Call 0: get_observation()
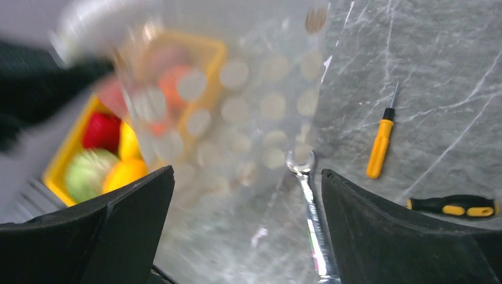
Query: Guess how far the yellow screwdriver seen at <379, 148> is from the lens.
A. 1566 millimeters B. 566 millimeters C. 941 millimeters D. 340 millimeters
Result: D
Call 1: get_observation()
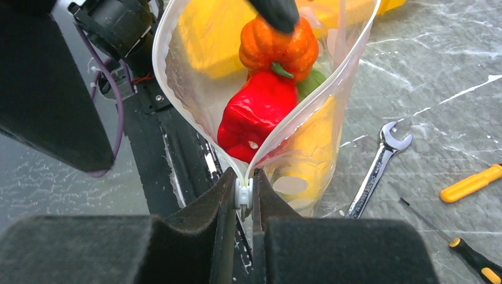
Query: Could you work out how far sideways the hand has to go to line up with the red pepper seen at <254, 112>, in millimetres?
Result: right: 5 millimeters
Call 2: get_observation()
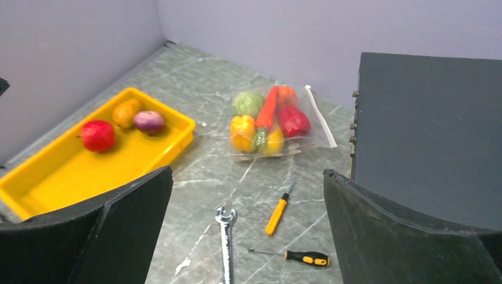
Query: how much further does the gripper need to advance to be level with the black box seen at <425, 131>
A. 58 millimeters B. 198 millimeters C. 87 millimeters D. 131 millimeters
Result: D
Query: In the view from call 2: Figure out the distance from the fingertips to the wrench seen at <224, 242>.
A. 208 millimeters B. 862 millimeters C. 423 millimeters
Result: C
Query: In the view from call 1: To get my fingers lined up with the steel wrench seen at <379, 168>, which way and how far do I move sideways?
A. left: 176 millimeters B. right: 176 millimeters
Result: B
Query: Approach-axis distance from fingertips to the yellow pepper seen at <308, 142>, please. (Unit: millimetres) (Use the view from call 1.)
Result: 18 millimeters
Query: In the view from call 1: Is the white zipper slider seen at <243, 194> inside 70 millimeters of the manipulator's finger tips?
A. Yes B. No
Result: A
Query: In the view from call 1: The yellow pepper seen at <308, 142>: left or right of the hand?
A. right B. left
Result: A
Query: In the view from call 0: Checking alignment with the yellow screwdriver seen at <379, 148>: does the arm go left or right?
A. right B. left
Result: A
